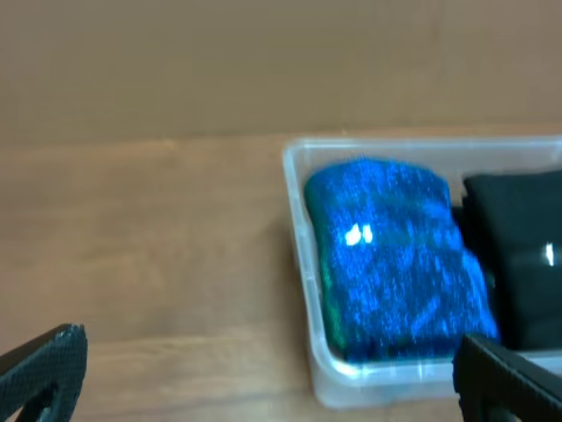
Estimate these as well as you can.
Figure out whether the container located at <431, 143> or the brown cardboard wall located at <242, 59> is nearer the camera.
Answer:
the container
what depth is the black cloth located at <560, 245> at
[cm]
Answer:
Estimated at 37.7 centimeters.
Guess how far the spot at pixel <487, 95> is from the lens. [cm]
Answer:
Its depth is about 72.7 centimeters.
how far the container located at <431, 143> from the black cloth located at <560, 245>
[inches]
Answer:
Just about 6.9 inches.
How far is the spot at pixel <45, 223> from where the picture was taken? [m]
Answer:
0.528 meters from the camera.
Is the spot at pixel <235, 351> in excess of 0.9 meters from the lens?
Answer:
no
